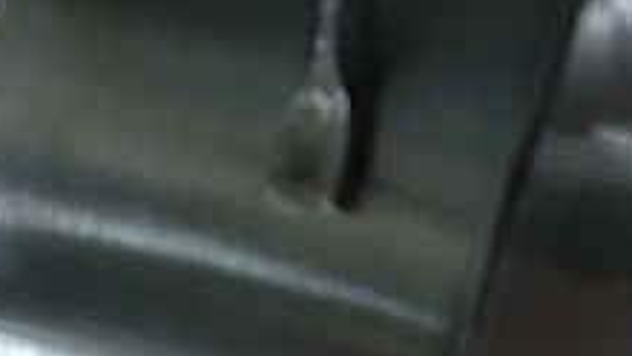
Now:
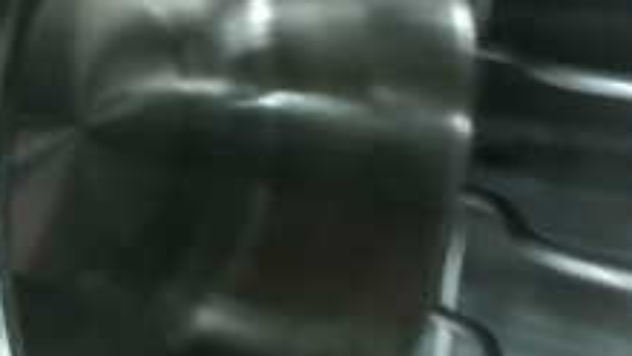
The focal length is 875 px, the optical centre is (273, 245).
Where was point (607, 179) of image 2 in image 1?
out of view
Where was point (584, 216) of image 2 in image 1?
out of view
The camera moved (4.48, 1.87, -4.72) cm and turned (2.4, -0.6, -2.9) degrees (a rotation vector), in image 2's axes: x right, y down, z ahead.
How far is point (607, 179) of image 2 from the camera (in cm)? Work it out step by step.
Match in image 1: out of view, so can't triangulate
Depth ≈ 19.5 cm
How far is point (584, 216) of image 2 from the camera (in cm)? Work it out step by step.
Match in image 1: out of view, so can't triangulate
Depth ≈ 20.0 cm
